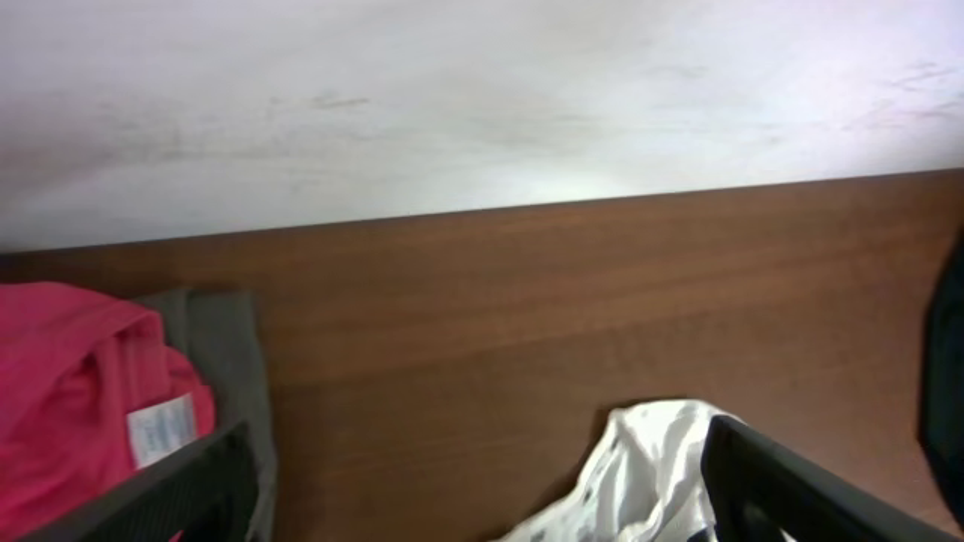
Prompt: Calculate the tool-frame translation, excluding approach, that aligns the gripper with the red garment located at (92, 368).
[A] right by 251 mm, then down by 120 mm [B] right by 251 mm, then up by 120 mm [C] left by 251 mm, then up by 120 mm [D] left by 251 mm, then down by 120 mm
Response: [D] left by 251 mm, then down by 120 mm

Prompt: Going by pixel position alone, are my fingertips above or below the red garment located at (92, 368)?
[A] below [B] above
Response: [A] below

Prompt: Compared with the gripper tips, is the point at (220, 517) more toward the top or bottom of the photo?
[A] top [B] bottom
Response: [B] bottom

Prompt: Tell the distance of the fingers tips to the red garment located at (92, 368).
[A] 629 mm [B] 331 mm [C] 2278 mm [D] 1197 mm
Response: [B] 331 mm

